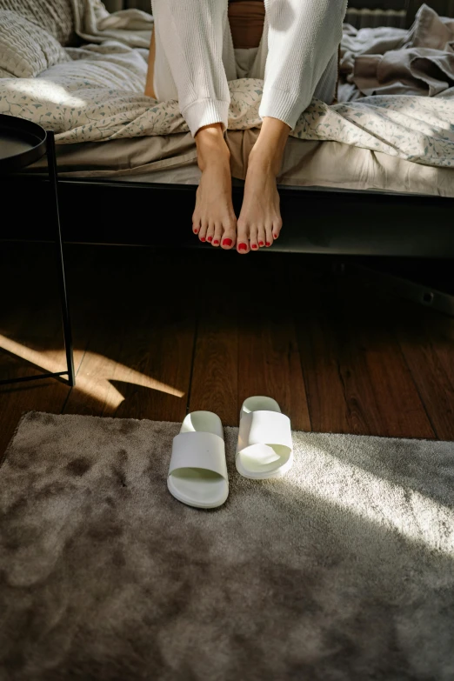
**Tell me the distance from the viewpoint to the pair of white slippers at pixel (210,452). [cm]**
Estimated at 155.8 cm.

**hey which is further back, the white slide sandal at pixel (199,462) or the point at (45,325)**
My answer is the point at (45,325).

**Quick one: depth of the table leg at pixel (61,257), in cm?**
170.1 cm from the camera.

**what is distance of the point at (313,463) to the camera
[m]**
It's 1.647 m away.

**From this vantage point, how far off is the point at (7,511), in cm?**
It's roughly 148.9 cm from the lens.

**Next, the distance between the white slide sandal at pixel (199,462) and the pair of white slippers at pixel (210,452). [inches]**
1.2 in or so.

